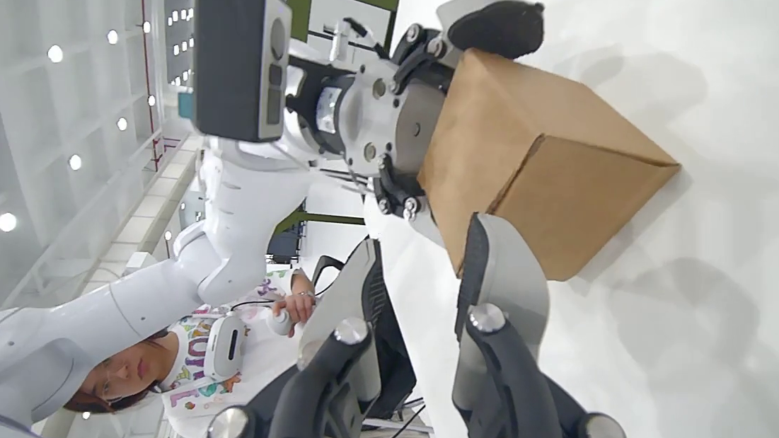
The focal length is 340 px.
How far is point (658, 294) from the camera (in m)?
0.151
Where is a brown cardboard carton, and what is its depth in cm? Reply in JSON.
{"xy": [525, 146], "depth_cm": 12.3}
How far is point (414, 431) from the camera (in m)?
1.027
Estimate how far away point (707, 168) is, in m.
0.133
